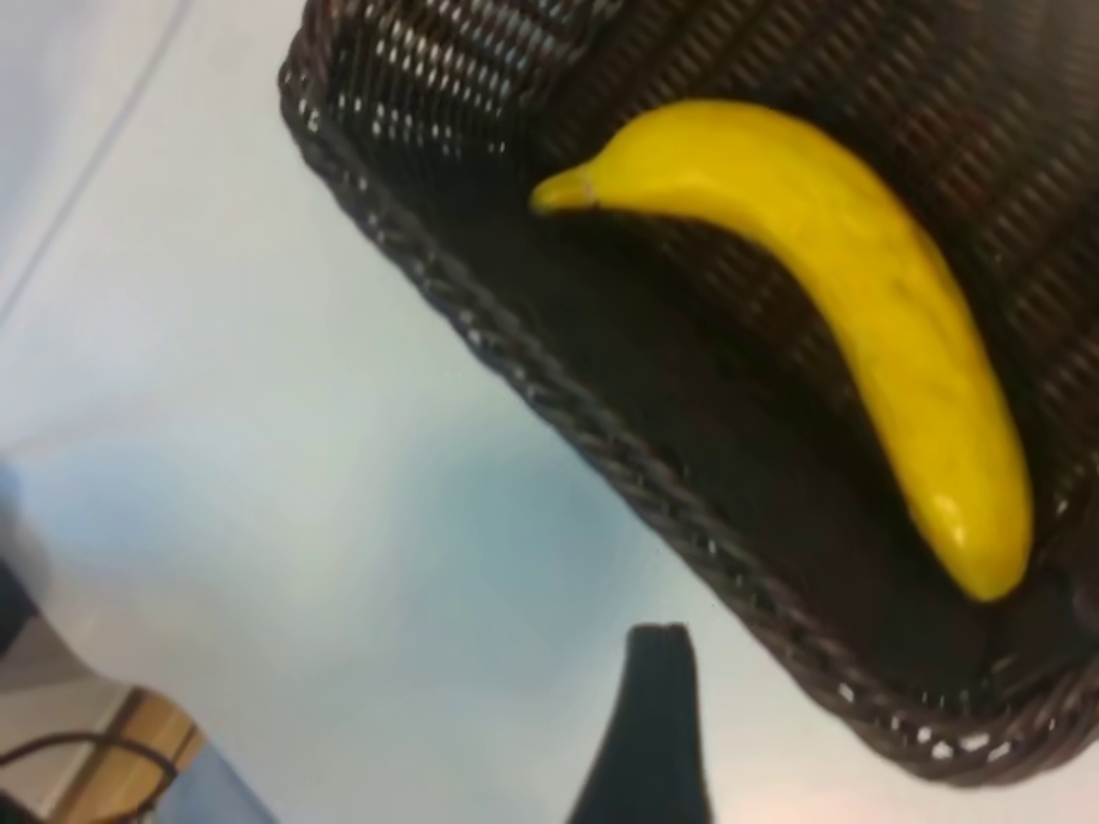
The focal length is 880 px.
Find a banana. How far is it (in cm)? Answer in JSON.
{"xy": [749, 170], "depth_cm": 25.8}
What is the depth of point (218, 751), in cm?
35.1
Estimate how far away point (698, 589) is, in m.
0.295
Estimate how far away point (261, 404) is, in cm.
36.7
